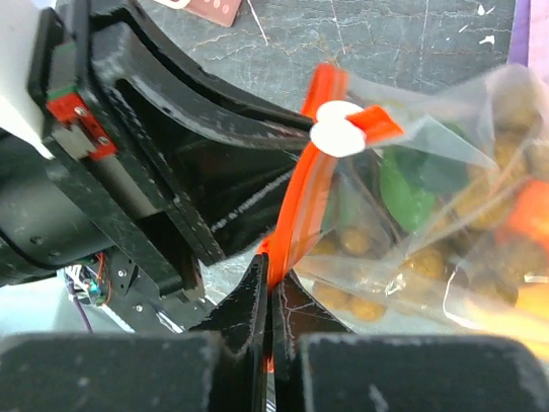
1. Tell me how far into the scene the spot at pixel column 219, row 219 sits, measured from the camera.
About 6.2 inches
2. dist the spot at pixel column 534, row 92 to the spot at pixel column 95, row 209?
About 12.6 inches
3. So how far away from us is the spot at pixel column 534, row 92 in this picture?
About 11.7 inches
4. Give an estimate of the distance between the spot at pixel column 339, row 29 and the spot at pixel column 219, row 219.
About 11.5 inches
